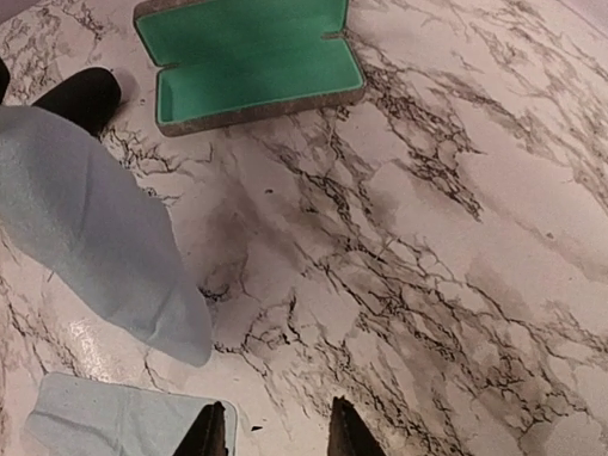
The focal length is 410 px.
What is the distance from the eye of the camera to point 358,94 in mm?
301

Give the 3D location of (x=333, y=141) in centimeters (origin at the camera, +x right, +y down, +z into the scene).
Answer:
(2.2, -6.2, 29.3)

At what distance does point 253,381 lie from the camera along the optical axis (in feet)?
0.734

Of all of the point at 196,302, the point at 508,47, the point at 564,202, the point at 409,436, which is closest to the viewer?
the point at 196,302

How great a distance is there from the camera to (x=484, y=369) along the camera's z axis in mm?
222

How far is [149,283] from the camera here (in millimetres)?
144

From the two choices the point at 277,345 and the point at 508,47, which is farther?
the point at 508,47

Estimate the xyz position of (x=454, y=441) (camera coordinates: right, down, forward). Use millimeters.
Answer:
(88, 122, 205)

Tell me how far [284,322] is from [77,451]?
0.508ft

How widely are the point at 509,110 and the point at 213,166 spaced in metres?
0.242

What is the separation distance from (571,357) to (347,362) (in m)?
0.149

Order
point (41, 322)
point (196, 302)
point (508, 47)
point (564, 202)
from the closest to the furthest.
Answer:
1. point (196, 302)
2. point (41, 322)
3. point (564, 202)
4. point (508, 47)

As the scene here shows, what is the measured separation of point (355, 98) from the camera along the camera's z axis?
30.3cm

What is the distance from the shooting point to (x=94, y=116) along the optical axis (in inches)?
11.38

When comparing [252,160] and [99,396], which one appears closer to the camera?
[99,396]

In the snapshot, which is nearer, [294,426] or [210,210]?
[294,426]

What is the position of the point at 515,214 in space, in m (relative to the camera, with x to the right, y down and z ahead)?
(0.149, -0.009, 0.265)

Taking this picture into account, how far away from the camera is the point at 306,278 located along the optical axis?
0.819 ft

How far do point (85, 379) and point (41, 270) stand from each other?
3.51 inches

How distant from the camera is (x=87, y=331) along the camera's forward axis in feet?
0.774

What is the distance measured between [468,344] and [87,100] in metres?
0.324

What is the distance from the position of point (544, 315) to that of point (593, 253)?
0.221 feet

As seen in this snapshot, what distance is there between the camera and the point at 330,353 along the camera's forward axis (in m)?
0.230
